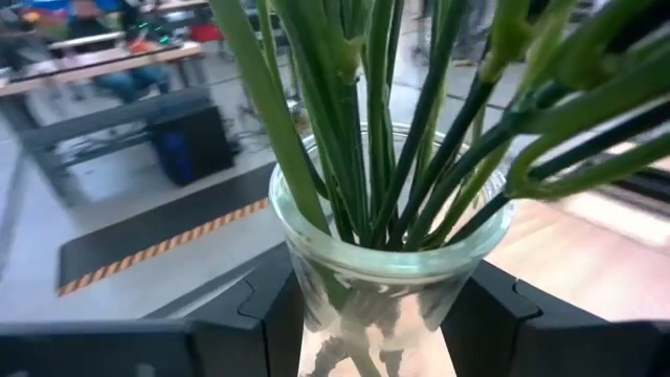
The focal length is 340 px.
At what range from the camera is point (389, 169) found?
0.080 m

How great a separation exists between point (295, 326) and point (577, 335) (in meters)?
0.058

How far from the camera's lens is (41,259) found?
206.5cm

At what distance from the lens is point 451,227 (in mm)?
83

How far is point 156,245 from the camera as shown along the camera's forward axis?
6.815 ft

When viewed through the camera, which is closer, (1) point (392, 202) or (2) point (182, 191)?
(1) point (392, 202)

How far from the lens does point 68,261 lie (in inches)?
79.42

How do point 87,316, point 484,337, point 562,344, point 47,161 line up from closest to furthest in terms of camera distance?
1. point 562,344
2. point 484,337
3. point 87,316
4. point 47,161

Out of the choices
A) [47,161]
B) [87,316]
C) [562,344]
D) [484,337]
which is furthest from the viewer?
[47,161]

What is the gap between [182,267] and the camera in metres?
1.879

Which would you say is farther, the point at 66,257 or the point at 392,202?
the point at 66,257

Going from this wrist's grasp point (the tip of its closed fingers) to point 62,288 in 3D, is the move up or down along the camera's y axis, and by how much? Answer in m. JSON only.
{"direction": "down", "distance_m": 0.509}

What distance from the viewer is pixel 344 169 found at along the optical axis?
77mm

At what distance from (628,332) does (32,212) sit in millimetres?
3491

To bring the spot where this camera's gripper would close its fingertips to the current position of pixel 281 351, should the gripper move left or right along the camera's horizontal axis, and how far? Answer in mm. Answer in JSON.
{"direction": "left", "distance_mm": 22}

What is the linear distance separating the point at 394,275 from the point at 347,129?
3.3cm

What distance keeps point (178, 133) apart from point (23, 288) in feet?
4.025

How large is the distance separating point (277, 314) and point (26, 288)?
2520 mm

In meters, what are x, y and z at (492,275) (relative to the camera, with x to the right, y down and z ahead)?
(0.035, 0.019, 0.076)

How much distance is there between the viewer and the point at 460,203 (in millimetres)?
79

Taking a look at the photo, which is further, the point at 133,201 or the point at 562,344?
the point at 133,201

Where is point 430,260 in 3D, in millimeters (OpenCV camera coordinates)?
(19, 14, 71)

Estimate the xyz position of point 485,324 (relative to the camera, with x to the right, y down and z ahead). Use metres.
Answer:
(0.031, 0.028, 0.070)

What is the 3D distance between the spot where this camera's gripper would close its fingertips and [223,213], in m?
2.366

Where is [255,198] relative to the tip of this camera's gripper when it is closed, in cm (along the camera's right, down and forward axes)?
(-60.8, 3.2, 236.3)

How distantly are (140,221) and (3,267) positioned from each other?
0.762 m

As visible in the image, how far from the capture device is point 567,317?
5.8 cm
